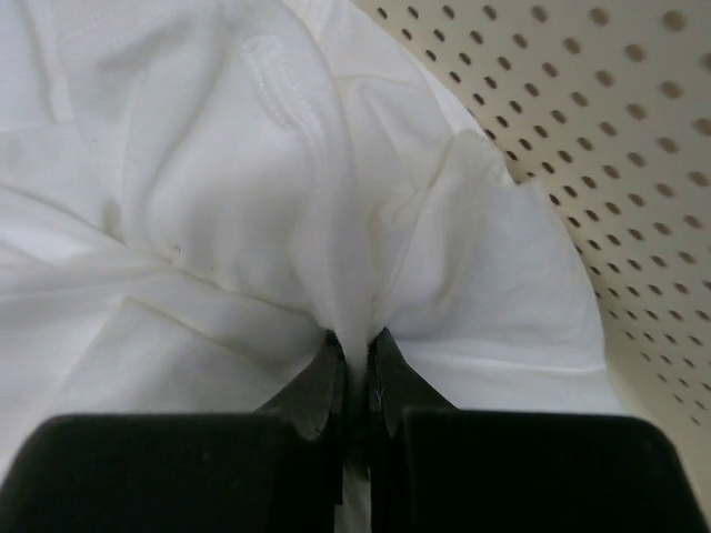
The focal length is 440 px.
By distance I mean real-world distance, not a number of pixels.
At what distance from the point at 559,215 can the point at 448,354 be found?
0.204ft

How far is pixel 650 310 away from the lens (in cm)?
15.1

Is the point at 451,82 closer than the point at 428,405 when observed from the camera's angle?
No

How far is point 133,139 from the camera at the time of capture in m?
0.14

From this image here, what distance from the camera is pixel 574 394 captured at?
150 mm

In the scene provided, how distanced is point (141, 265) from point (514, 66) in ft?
0.43

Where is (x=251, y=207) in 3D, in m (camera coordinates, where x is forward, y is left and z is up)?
(0.140, 0.035, 0.020)

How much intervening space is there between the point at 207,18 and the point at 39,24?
6.0 centimetres

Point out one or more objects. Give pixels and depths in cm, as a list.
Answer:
- white t-shirt [222,200]: 13.9 cm
- laundry basket [622,167]: 12.0 cm

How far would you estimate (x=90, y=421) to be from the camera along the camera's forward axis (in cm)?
3.4

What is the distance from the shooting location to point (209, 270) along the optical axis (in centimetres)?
14.3

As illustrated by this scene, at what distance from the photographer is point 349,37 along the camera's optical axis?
155 millimetres

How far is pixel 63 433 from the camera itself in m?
0.03

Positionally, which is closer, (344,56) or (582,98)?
(582,98)

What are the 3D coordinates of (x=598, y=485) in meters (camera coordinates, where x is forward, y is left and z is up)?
(0.031, -0.017, -0.015)

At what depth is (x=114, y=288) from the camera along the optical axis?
0.462ft

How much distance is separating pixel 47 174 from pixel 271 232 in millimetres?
81

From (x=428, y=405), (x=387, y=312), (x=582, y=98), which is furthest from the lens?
(x=387, y=312)
